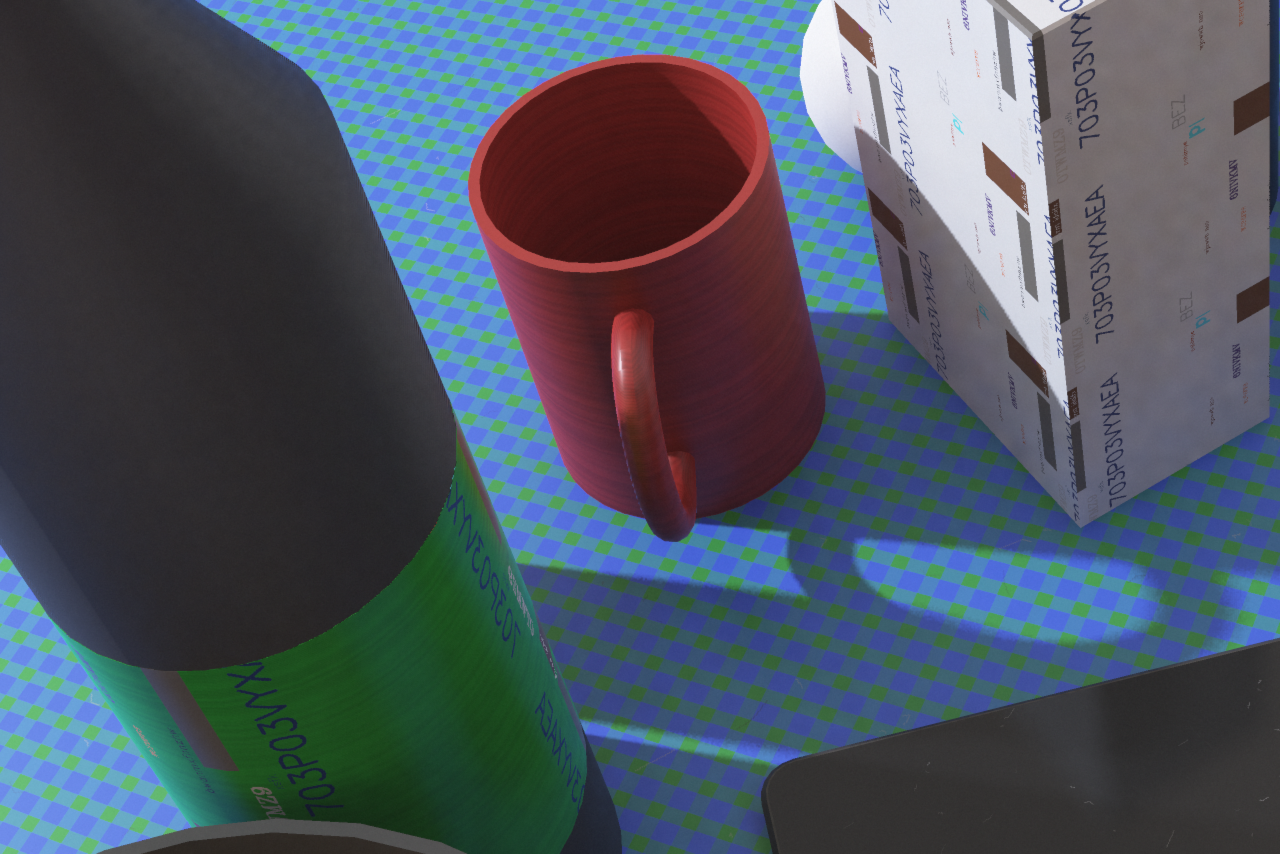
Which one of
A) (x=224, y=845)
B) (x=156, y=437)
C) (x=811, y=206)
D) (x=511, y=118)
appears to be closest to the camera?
(x=156, y=437)

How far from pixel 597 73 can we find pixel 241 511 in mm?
236

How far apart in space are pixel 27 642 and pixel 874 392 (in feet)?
0.80

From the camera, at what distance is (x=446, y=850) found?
1.462 ft

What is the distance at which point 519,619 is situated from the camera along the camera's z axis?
0.49 metres

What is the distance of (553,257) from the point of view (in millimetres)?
638

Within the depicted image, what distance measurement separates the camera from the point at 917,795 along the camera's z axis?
0.56 metres

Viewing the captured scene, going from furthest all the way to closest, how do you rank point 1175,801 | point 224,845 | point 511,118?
point 511,118 → point 1175,801 → point 224,845

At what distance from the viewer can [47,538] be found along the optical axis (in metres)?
0.41

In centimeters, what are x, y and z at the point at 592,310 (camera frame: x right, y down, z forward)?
(-1.1, -2.8, 57.0)

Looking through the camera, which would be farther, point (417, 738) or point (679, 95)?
point (679, 95)

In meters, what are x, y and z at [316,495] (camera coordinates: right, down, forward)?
(-0.056, 0.012, 0.411)

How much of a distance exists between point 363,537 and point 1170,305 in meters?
0.23

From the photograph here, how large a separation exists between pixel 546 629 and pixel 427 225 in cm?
16.2

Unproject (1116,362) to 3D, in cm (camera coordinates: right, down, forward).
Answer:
(11.4, -1.5, 56.5)

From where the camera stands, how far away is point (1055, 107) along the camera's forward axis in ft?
1.63

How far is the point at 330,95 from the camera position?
2.539ft

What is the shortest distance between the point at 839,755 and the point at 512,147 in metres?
0.17

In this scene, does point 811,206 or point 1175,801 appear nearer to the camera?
point 1175,801

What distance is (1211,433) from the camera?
0.60 meters

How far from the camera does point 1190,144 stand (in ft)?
1.73

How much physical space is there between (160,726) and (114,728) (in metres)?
0.18
